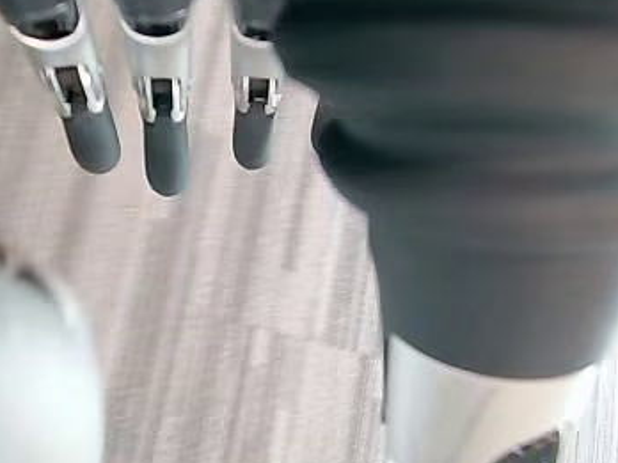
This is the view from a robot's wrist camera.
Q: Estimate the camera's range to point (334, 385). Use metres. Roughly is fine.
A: 0.79 m
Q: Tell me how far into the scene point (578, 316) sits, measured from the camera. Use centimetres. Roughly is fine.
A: 6 cm
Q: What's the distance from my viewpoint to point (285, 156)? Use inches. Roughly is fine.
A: 31 in
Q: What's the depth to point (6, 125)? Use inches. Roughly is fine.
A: 22 in
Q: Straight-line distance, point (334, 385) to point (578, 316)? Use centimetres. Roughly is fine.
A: 76 cm
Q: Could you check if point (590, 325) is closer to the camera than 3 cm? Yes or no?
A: no
